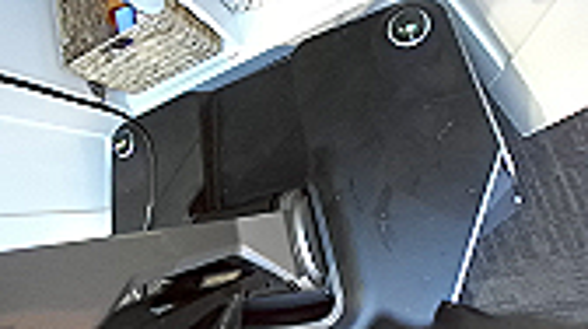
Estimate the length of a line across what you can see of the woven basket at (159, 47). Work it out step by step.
Real span ≈ 38.0 cm
Endpoints: (61, 47), (218, 47)
Span in the image = 218 - 61 = 157 px
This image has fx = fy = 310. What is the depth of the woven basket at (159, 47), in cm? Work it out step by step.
Depth = focal length · real span / span in the image = 310 · 38.0 / 157 = 75.0 cm
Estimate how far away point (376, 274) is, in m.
0.380
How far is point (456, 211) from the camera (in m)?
0.362
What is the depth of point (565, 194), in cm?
55.5
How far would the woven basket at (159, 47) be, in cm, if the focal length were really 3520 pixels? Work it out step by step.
Depth = focal length · real span / span in the image = 3520 · 38.0 / 157 = 852.0 cm
